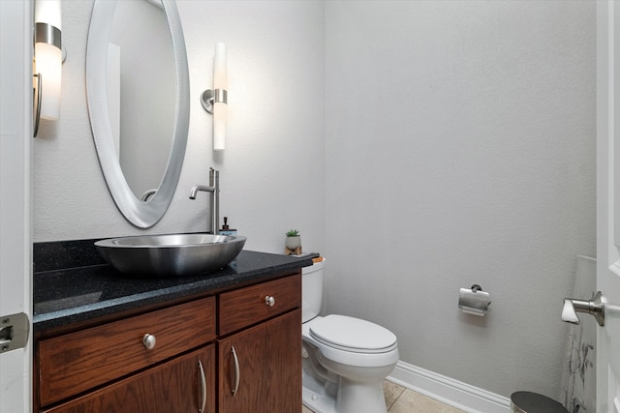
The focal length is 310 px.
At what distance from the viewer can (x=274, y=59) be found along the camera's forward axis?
71.1 inches

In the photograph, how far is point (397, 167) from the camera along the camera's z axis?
6.09 feet

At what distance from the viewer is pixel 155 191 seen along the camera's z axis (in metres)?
1.27

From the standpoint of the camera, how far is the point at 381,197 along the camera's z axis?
1920mm

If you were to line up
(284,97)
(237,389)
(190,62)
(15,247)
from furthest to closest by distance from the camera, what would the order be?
(284,97), (190,62), (237,389), (15,247)

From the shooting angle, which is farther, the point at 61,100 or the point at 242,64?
the point at 242,64

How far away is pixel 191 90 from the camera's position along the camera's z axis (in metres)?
1.40

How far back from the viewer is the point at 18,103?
0.43 m

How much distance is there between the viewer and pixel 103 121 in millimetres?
1124

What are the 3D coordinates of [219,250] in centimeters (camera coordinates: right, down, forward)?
(-26, 12, 88)

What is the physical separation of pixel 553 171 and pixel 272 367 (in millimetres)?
1468

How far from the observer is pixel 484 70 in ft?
5.17

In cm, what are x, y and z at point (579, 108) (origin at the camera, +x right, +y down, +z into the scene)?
(118, -43, 135)

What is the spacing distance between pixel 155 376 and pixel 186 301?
0.58ft

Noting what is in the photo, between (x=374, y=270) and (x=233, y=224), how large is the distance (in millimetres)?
937

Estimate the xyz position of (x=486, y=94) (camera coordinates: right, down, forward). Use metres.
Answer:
(0.90, -0.57, 1.57)

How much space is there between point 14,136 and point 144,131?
0.89 metres

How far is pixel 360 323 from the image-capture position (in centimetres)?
163

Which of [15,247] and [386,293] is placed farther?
[386,293]

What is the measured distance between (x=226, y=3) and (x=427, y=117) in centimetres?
122

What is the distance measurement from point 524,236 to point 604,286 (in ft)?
3.29

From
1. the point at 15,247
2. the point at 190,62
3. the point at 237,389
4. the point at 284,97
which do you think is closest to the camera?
the point at 15,247

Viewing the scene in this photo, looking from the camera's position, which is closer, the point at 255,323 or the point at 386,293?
the point at 255,323
